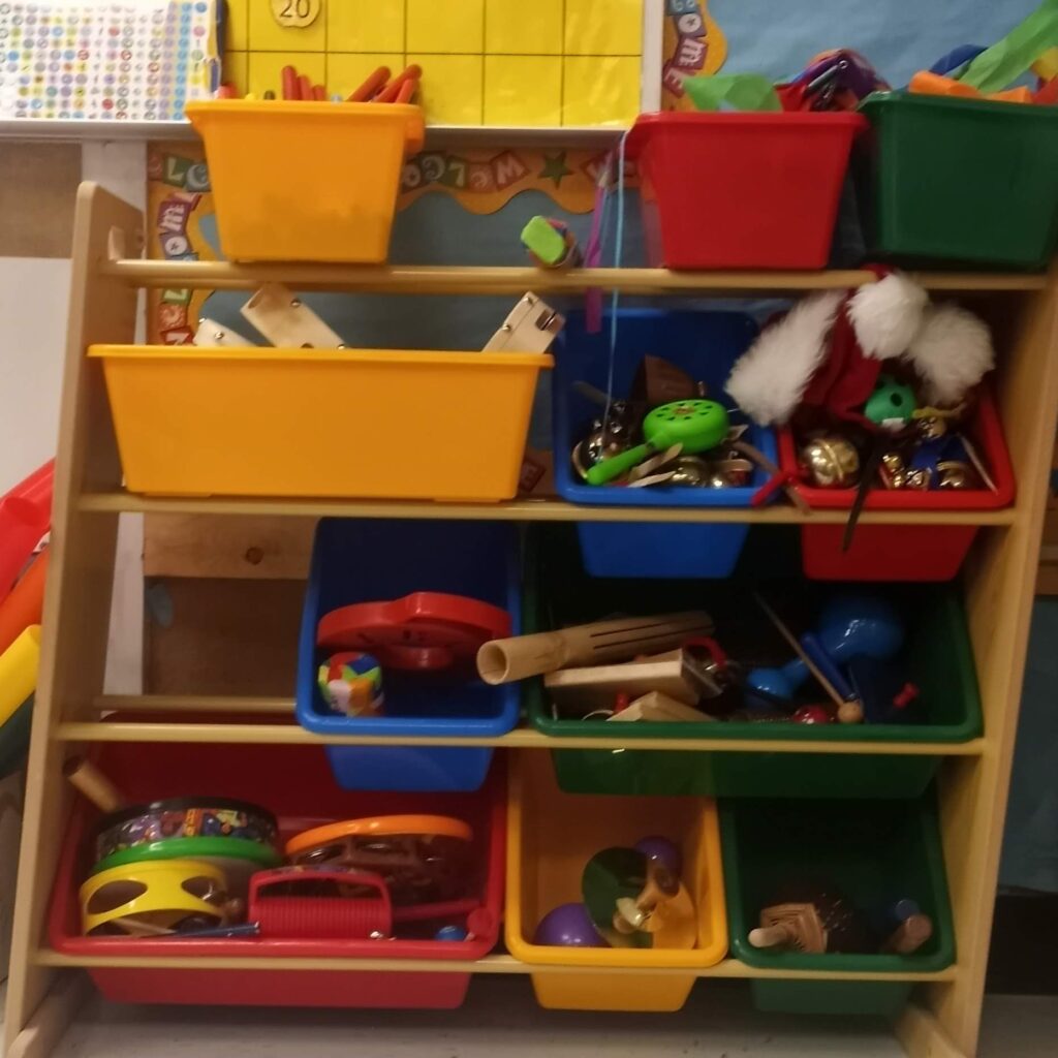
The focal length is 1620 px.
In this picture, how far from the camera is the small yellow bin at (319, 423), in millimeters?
1397 mm.
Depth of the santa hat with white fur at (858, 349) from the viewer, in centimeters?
It's about 142.0 cm away.
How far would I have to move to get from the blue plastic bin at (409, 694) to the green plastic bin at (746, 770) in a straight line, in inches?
I'd say 13.1 in.
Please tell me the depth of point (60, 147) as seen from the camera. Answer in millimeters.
Looks like 1647 mm.
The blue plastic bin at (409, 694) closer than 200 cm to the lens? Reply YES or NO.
YES
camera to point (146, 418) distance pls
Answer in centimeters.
It's about 139.6 cm away.
